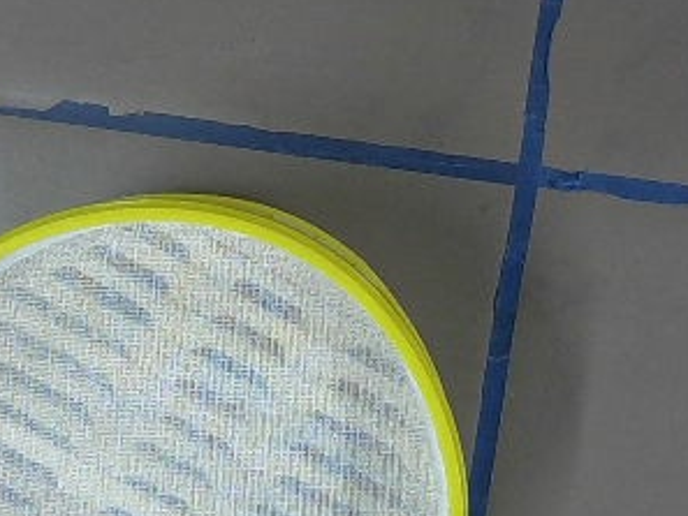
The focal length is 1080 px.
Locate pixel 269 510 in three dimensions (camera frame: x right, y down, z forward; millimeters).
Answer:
(-28, 96, 407)

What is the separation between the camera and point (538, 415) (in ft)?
1.620

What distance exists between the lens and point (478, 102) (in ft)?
1.587

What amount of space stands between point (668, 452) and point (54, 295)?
28.5cm

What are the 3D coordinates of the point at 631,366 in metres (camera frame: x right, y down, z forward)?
(0.132, 0.050, 0.493)

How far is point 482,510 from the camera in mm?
497

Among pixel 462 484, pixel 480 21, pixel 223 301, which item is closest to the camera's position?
pixel 462 484

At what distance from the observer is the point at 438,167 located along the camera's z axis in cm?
48.5

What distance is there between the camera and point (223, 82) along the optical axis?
48.2cm

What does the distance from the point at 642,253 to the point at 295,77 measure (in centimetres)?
17.6

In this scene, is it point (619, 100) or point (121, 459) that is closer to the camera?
point (121, 459)

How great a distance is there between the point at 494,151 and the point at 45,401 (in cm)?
22.2

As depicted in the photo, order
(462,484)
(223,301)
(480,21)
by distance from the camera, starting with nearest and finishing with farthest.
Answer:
(462,484)
(223,301)
(480,21)

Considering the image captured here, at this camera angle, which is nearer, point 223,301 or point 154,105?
point 223,301

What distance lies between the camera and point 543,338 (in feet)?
1.612

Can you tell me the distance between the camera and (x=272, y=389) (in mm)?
404

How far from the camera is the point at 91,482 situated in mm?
405

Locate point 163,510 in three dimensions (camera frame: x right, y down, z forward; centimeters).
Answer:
(-6.9, 9.6, 40.6)

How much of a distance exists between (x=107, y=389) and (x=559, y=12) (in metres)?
0.255

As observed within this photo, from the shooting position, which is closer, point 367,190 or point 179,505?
point 179,505

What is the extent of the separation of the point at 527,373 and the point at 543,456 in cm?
4.0

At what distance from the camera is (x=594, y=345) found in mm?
492

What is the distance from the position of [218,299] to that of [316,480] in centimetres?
7.8
